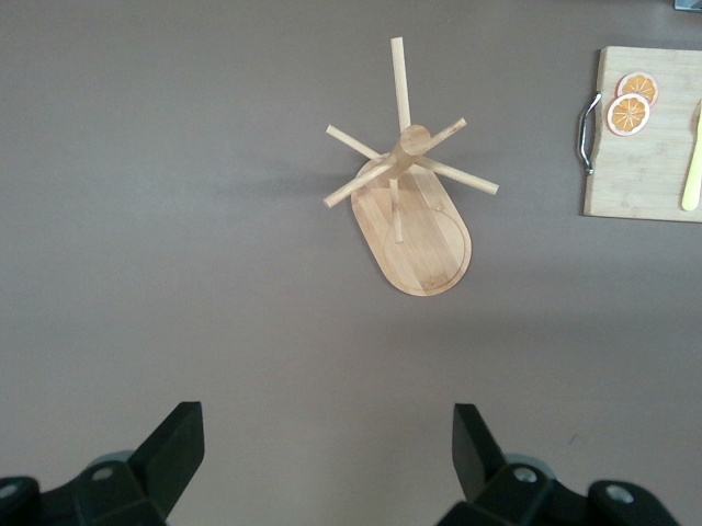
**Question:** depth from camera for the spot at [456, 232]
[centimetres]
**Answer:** 62.1 cm

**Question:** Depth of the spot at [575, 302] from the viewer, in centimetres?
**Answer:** 64.6 cm

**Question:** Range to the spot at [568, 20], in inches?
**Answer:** 23.8 in

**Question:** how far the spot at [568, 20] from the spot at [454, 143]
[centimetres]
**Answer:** 23.7 cm

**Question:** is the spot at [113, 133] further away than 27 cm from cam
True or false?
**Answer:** True

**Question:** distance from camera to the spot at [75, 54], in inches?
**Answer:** 23.3 in

